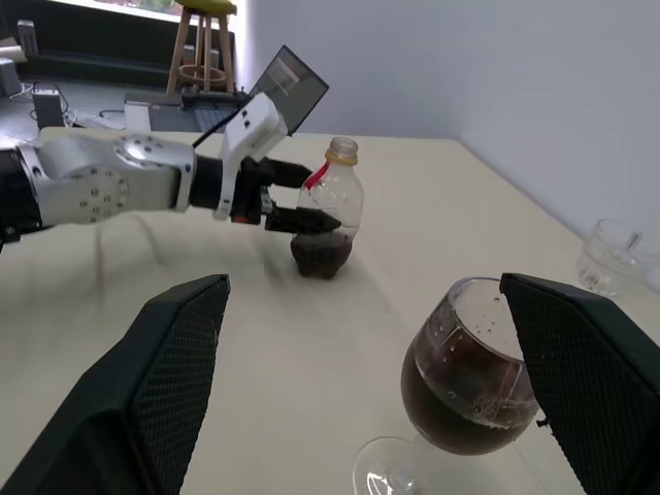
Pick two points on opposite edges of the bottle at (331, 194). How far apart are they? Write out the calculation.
Actual size ≈ 14.5 cm
Opposite edges: (317, 277), (341, 137)
Apparent size = sqrt((341 - 317)^2 + (277 - 137)^2) = 142 px
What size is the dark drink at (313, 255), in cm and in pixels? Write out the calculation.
Actual size ≈ 5.8 cm
Opposite edges: (293, 255), (348, 255)
Apparent size = 348 - 293 = 55 px
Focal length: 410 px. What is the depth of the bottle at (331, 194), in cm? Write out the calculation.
Depth = focal length * actual size / apparent size = 410 * 14.5 / 142 = 41.9 cm
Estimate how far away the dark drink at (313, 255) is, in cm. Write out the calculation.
Depth = focal length * actual size / apparent size = 410 * 5.8 / 55 = 43.2 cm
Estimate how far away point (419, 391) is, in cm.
19.5
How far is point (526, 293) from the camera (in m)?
0.093
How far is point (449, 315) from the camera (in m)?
0.181
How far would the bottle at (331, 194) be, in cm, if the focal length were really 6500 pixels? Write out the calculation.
Depth = focal length * actual size / apparent size = 6500 * 14.5 / 142 = 663.7 cm
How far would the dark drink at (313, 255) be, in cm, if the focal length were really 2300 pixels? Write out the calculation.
Depth = focal length * actual size / apparent size = 2300 * 5.8 / 55 = 242.5 cm
